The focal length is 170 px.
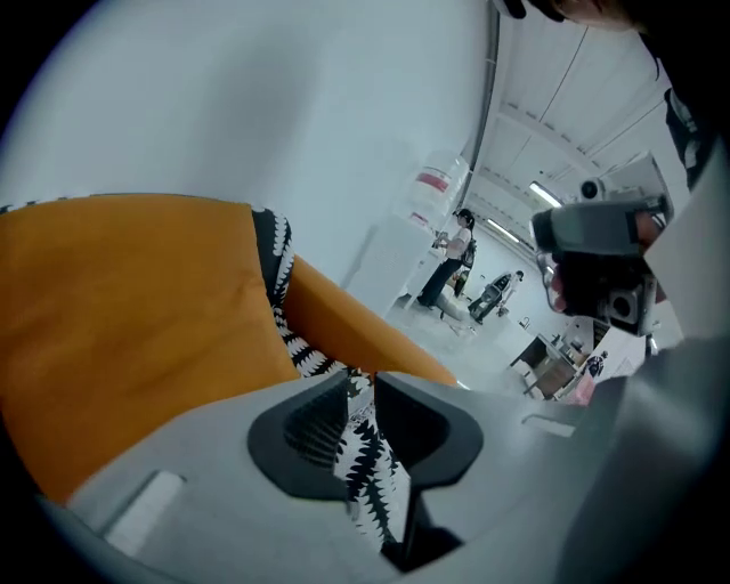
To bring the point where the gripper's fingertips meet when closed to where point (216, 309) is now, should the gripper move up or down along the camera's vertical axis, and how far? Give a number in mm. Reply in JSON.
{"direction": "up", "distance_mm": 25}

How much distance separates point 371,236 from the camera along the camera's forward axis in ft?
3.478

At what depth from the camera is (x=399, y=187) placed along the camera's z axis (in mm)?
959

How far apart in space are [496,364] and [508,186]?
3.548 metres

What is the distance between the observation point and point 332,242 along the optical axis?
2.560ft

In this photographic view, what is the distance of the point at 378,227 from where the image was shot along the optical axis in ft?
3.481

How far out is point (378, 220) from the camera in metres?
1.012

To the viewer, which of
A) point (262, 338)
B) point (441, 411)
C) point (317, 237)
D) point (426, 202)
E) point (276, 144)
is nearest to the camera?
point (441, 411)

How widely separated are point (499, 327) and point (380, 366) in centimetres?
435.2

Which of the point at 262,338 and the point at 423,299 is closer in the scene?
the point at 262,338

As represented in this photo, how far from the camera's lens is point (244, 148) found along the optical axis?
0.265 m

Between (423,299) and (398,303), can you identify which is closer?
(398,303)

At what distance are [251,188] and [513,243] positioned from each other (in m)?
6.336

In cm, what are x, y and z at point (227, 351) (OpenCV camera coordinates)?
(-19.3, 8.8, 19.9)

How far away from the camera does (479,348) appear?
91.46 inches

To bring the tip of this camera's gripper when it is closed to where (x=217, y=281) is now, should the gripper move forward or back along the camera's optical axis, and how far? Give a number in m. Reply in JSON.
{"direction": "forward", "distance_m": 0.100}

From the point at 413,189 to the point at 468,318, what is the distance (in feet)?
10.111

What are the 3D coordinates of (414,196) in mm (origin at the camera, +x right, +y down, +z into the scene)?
(284, -520, 863)

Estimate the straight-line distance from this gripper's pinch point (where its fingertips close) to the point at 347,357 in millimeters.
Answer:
349

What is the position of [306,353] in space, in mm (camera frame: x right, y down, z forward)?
(-148, 163, 415)

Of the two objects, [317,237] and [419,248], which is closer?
[317,237]

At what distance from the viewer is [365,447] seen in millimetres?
270

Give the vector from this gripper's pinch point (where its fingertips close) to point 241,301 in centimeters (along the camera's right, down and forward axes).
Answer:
(-20.3, -3.5, 12.9)

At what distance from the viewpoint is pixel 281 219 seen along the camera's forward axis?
0.432 metres

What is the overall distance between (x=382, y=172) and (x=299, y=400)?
0.930 metres

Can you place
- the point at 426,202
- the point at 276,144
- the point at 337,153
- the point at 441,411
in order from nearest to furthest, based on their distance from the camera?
the point at 441,411
the point at 276,144
the point at 337,153
the point at 426,202

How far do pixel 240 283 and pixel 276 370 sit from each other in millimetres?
159
